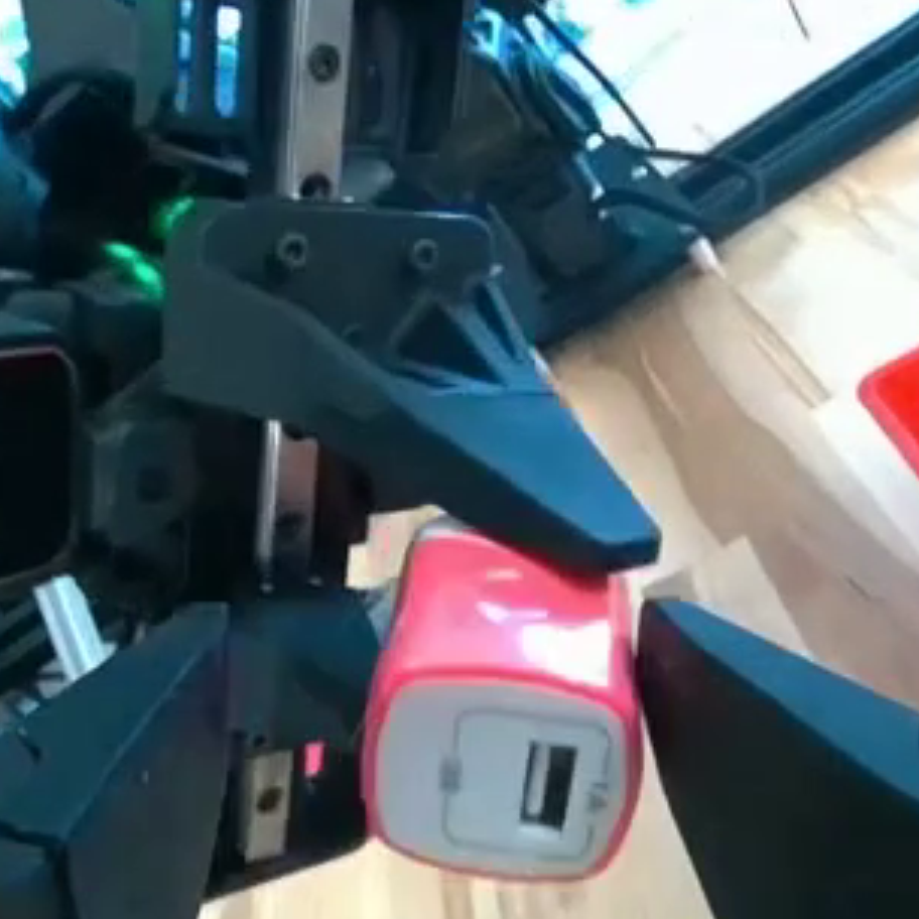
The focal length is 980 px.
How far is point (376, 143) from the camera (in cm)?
17.5
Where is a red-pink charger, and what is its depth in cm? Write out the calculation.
Location: (506, 727)
Endpoints: (471, 871), (549, 570)
Apparent size = √((549 - 471)² + (871 - 570)²) = 311 px
True size ≈ 3.6 cm
Distance from the camera = focal length × true size / apparent size = 980 × 3.6 / 311 = 11.3 cm
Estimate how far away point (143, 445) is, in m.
0.172
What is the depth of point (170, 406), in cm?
17.2
